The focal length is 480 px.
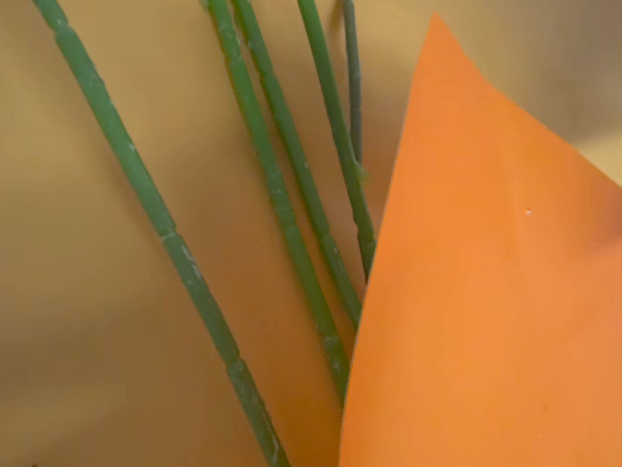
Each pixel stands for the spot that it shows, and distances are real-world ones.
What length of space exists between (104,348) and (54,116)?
5.9cm

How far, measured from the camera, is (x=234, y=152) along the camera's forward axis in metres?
0.151

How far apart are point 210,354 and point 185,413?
1.7 centimetres

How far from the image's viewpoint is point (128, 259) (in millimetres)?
135

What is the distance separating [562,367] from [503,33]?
0.127 metres

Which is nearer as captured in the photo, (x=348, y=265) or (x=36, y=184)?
(x=36, y=184)

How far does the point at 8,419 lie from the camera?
0.119 metres

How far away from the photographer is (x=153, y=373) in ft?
0.438

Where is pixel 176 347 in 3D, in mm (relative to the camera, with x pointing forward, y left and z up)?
(137, 38, -31)

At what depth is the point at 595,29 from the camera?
0.749 feet

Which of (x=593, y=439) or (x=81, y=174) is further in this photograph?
(x=593, y=439)

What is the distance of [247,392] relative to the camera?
0.139m

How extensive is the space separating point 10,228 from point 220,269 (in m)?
0.054

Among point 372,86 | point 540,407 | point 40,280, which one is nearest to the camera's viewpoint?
point 40,280

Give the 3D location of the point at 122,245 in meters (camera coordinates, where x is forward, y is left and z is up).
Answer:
(0.135, 0.052, -0.004)

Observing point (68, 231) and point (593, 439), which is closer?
point (68, 231)

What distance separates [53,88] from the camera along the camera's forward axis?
0.439 feet

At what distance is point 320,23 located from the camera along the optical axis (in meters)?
0.166

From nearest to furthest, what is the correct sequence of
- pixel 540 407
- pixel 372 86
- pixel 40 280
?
1. pixel 40 280
2. pixel 540 407
3. pixel 372 86

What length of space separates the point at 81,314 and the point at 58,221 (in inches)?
0.93

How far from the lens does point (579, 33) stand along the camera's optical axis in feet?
0.731

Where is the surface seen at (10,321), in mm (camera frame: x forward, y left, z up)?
(123, 75, -21)
